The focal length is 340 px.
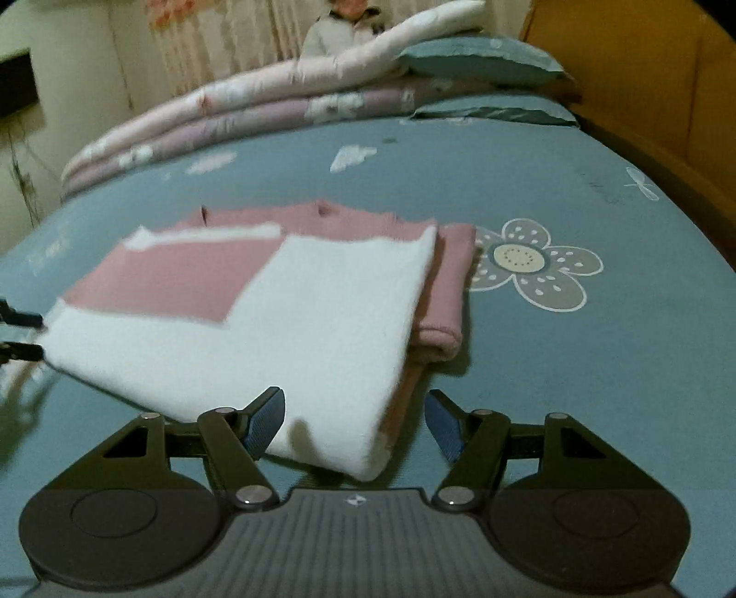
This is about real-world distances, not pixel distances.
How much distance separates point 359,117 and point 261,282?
743 millimetres

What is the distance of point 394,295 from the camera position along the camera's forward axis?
8.91 inches

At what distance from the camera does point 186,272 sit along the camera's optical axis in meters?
0.32

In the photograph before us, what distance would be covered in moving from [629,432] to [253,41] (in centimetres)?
268.2

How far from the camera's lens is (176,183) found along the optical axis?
65.7 cm

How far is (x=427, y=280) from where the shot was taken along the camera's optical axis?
9.45 inches

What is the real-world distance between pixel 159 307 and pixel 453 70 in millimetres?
838

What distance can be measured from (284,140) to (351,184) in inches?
16.32

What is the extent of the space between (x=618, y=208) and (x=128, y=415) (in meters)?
0.56

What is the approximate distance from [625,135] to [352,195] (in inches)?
21.71

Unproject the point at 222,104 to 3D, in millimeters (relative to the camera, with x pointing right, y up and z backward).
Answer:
(-408, 652, -850)

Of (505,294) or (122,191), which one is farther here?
(122,191)

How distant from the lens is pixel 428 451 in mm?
170

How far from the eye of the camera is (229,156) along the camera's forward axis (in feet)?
2.41

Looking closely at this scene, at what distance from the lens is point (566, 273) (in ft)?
0.84

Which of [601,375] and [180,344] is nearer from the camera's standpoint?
[601,375]

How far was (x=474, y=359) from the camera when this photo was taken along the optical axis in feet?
0.69

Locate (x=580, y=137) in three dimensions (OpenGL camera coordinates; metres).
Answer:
(0.490, 0.391, -0.555)

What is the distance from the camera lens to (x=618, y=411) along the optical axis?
158 mm

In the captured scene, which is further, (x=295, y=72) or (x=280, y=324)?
(x=295, y=72)

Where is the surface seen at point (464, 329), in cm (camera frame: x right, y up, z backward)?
(7.6, -0.9, -23.1)

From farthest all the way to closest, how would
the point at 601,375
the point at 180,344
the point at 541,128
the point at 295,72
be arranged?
the point at 295,72
the point at 541,128
the point at 180,344
the point at 601,375

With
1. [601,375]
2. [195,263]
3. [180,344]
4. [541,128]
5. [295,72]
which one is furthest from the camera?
[295,72]
